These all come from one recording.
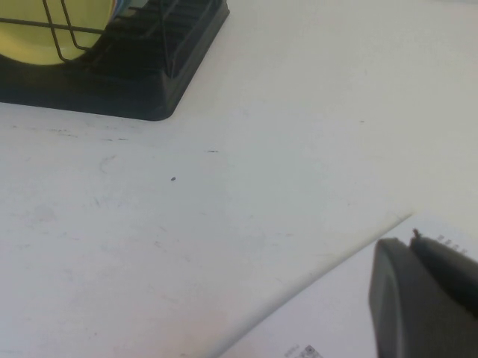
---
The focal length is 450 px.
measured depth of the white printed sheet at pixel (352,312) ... 25.3 cm
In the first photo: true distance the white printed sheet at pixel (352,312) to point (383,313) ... 15.4 cm
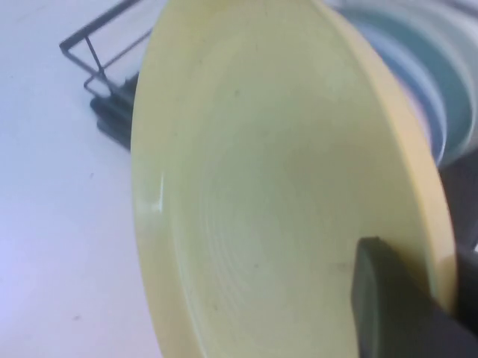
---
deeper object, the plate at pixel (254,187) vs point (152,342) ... point (152,342)
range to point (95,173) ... 53.4 cm
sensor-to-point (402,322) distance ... 7.4 cm
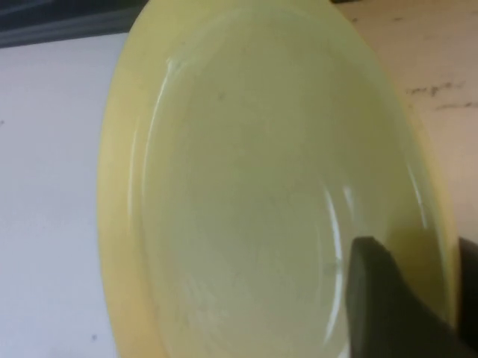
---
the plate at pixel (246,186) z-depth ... 19.3 cm
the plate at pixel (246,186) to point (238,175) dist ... 0.6 cm
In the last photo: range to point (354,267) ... 10.7 cm
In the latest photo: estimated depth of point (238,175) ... 19.5 cm
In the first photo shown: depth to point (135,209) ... 31.9 cm
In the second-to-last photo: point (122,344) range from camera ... 42.8 cm
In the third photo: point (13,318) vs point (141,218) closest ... point (141,218)
